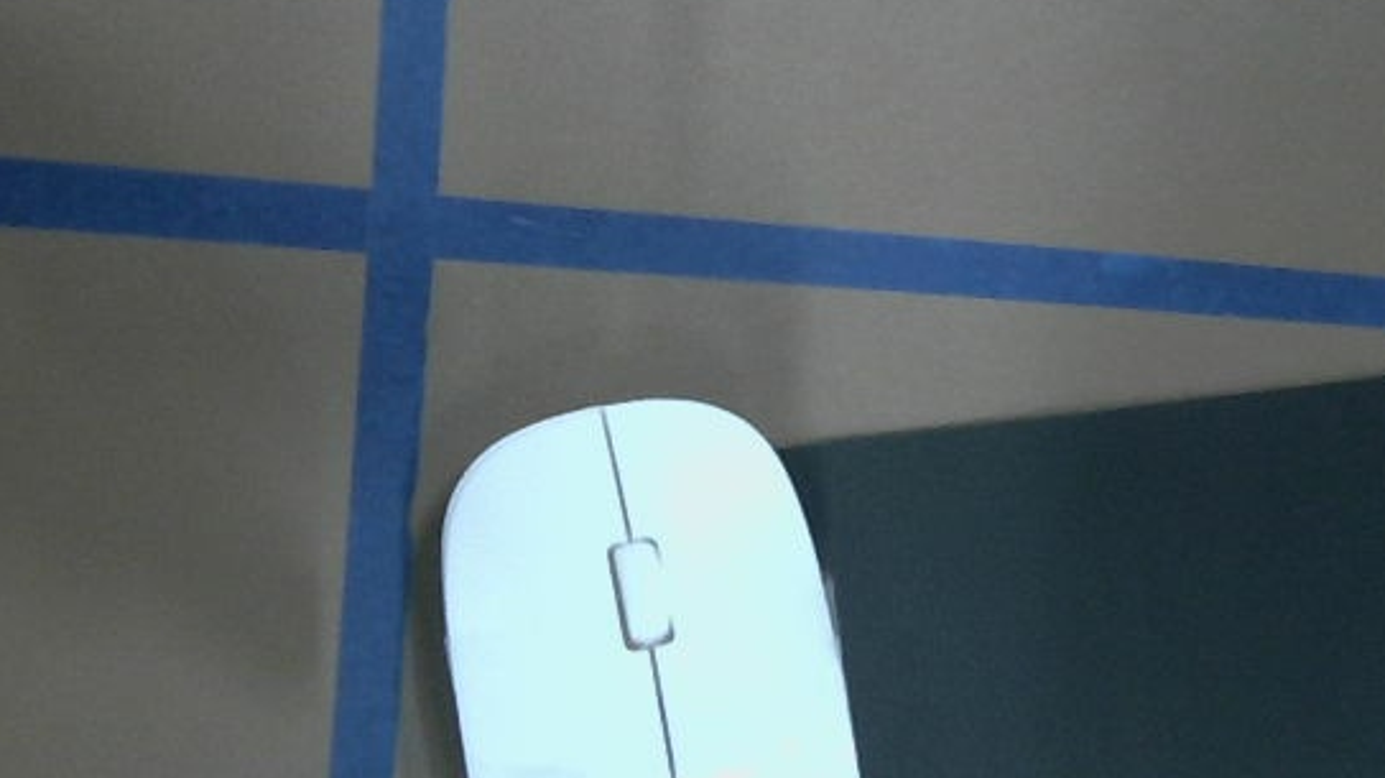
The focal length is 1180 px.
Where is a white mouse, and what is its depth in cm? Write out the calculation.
Pixel: (659, 741)
Opposite edges: (457, 694), (833, 638)
Size in the image = sqrt((833 - 457)**2 + (694 - 638)**2) = 380 px
Physical size ~ 5.6 cm
Distance from the camera = focal length * physical size / size in the image = 1180 * 5.6 / 380 = 17.4 cm
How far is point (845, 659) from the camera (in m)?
0.206
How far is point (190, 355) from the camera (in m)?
0.178
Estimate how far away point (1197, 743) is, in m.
0.224
